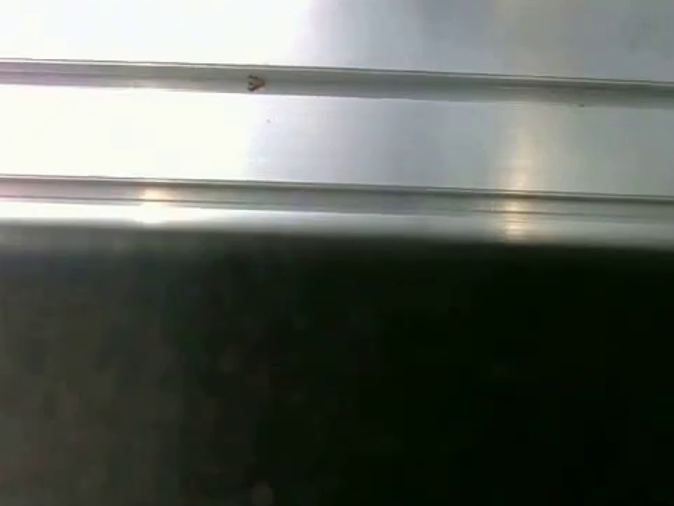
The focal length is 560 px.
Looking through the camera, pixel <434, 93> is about 0.198 metres away.
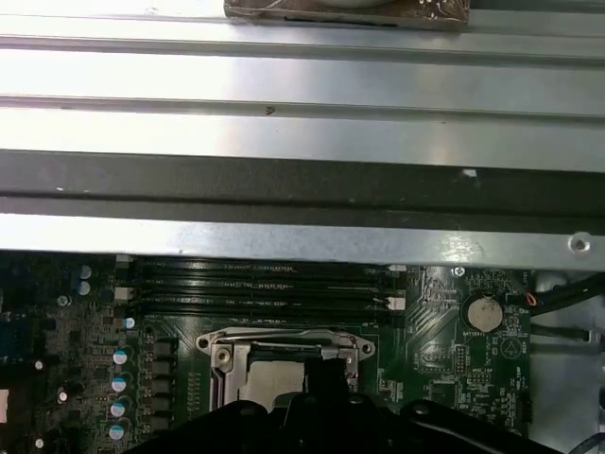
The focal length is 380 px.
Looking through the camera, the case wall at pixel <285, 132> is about 0.246 metres away.
